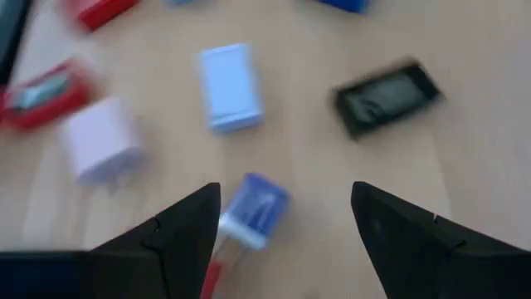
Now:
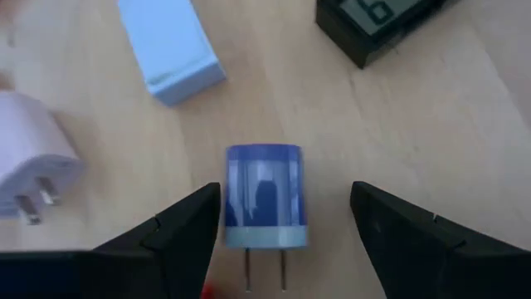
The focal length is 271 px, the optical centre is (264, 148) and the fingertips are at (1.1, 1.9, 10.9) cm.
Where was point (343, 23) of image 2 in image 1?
[347, 109]
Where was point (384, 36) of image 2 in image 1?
[372, 124]
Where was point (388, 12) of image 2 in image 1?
[378, 109]
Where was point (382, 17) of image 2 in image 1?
[373, 111]
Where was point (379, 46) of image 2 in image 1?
[368, 131]
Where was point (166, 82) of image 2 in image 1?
[224, 119]
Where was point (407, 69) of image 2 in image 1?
[384, 148]
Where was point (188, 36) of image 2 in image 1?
[245, 92]
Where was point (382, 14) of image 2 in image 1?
[374, 110]
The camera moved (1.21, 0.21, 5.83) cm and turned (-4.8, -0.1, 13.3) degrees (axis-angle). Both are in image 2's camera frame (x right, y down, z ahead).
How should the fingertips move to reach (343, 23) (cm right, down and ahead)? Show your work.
Same point in image 1: (347, 109)
Lens distortion: small
With the camera's turn undone = (347, 109) rotated by (4.8, 0.1, -13.3) degrees = (335, 67)
Shift in y = 67 - 23 = 44 px
Pixels from centre = 67 - 148 = -81 px
Depth = (focal length × move down - pixels from centre × move ahead) / shift = (271 × 0.21 - (-81) × 5.83) / 44 = (56.91 - (-472.23)) / 44 = 529.14 / 44 = 12.0 cm
Right of the camera = (x - centre x) × depth / focal length = (343 - 264) × 12.0 / 271 = 3.5 cm
Down from the camera = (y - centre y) × depth / focal length = (23 - 148) × 12.0 / 271 = -5.5 cm
From the fingertips = (right, down, depth) - fingertips = (3.5, -5.5, 12.0) - (1.1, 1.9, 10.9) = (2.4, -7.4, 1.1) cm
Is that point where the fingertips would close? no
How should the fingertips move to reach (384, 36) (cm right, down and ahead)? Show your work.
Same point in image 1: (372, 124)
Lens distortion: small
With the camera's turn undone = (372, 124) rotated by (4.8, 0.1, -13.3) degrees = (363, 76)
Shift in y = 76 - 36 = 40 px
Pixels from centre = 76 - 148 = -72 px
Depth = (focal length × move down - pixels from centre × move ahead) / shift = (271 × 0.21 - (-72) × 5.83) / 40 = (56.91 - (-419.76)) / 40 = 476.67 / 40 = 11.9 cm
Right of the camera = (x - centre x) × depth / focal length = (384 - 264) × 11.9 / 271 = 5.3 cm
Down from the camera = (y - centre y) × depth / focal length = (36 - 148) × 11.9 / 271 = -4.9 cm
From the fingertips = (right, down, depth) - fingertips = (5.3, -4.9, 11.9) - (1.1, 1.9, 10.9) = (4.2, -6.8, 1.0) cm
Is that point where the fingertips would close? no
